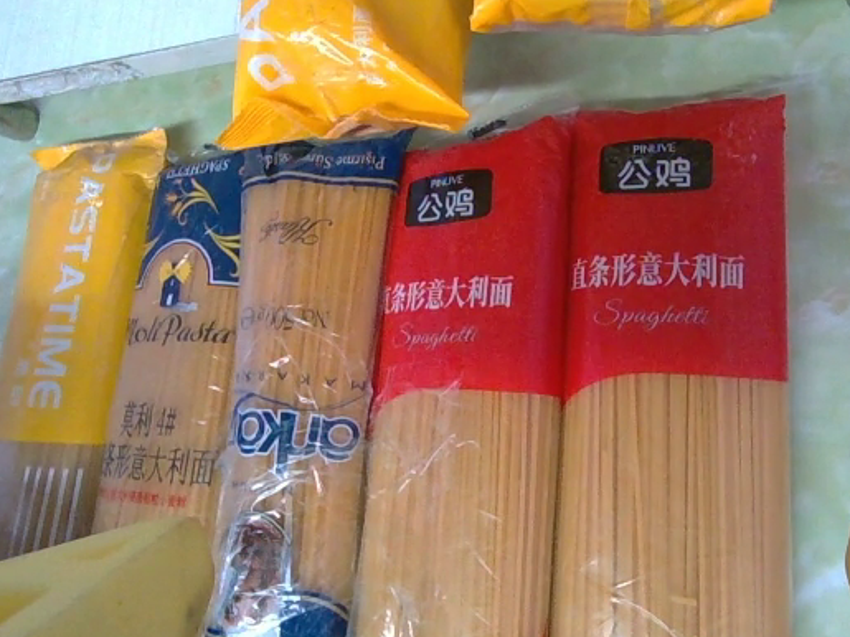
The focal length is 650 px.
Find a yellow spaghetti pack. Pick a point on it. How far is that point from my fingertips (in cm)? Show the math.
Where the fingertips would meet: pixel (528, 541), depth ≈ 9.3 cm
Yellow spaghetti pack: pixel (355, 7), depth ≈ 18.6 cm
Ahead = object depth - fingertip depth = 18.6 - 9.3 = 9.3 cm
Right of the fingertips ≈ -4.8 cm
Down from the fingertips ≈ -11.8 cm
Straight-line distance = √(ahead² + right² + down²) = √(9.3² + (-4.8)² + (-11.8)²) = 15.8 cm
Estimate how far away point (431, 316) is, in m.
0.239
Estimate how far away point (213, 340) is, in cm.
27.1
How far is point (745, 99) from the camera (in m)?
0.235
